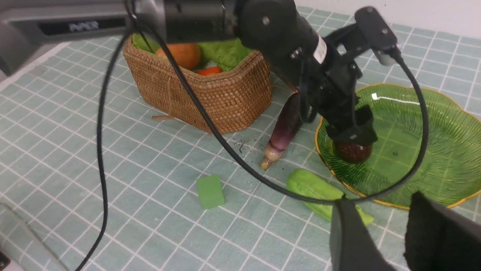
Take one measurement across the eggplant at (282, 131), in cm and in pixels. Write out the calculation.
Actual size: about 3.6 cm
Endpoints: (274, 128), (294, 136)
Size in the image = sqrt((294 - 274)^2 + (136 - 128)^2) = 22 px
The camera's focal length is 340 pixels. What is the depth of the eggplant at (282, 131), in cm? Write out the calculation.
Distance from the camera = focal length * actual size / size in the image = 340 * 3.6 / 22 = 55.6 cm
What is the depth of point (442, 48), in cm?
71.0
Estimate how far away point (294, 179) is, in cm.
49.0
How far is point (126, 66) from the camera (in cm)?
80.5
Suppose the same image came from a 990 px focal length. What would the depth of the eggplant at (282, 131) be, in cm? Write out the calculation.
Distance from the camera = focal length * actual size / size in the image = 990 * 3.6 / 22 = 162.0 cm
